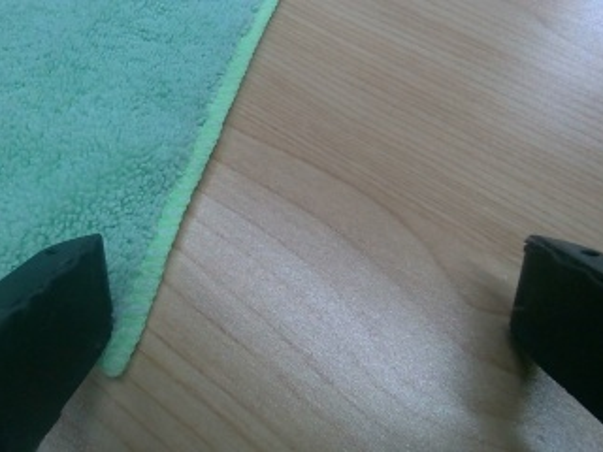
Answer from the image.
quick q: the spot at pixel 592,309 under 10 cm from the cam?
Yes
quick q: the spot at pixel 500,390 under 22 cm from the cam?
Yes
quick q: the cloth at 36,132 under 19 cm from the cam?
Yes
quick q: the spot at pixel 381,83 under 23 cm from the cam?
Yes
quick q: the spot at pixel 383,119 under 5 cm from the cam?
No
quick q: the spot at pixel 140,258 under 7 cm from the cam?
No
